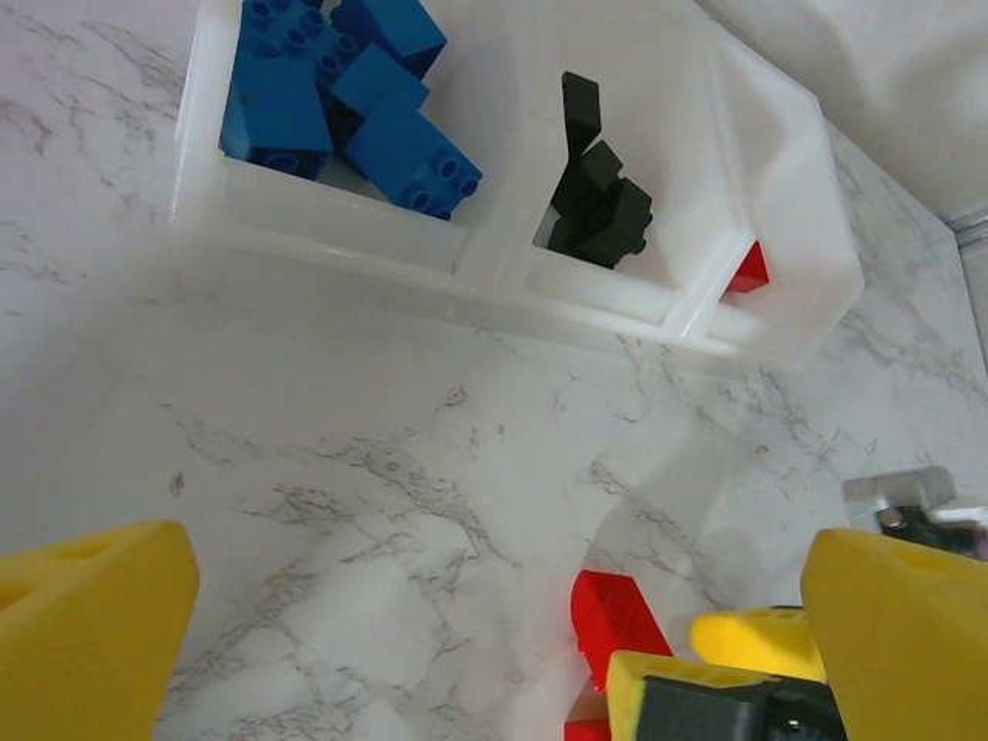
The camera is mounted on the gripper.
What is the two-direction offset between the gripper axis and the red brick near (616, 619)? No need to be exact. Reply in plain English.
It's 5 cm to the right and 15 cm down in the gripper's frame.
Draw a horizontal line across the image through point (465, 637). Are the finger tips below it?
No.
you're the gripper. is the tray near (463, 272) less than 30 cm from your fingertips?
Yes
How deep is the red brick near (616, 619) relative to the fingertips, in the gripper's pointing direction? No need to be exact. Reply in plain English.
Approximately 10 cm.
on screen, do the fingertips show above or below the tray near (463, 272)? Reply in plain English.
The fingertips appear below the tray near (463, 272) in the picture.
